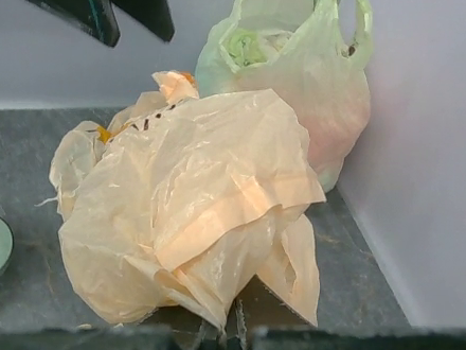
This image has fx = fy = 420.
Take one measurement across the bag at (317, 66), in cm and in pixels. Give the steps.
True span ≈ 24.2 cm
Opposite edges: (231, 13), (369, 98)
Apparent span = sqrt((369 - 231)^2 + (98 - 13)^2) = 162 px
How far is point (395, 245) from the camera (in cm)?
71.3
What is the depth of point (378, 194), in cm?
74.0
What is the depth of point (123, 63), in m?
0.788
